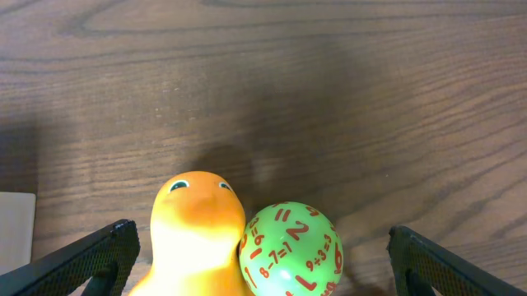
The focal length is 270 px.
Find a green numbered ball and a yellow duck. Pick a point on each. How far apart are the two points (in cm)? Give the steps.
Green numbered ball: at (291, 259), depth: about 14.4 cm
Yellow duck: at (198, 215), depth: about 15.2 cm
Gap in the image plane: about 5.7 cm
Depth gap = 15.2 - 14.4 = 0.8 cm
Total distance = sqrt(gap in the image plane^2 + depth gap^2) = sqrt(5.7^2 + 0.8^2) = 5.8 cm
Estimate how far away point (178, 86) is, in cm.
24.2
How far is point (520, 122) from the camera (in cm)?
22.9
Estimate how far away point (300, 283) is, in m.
0.143
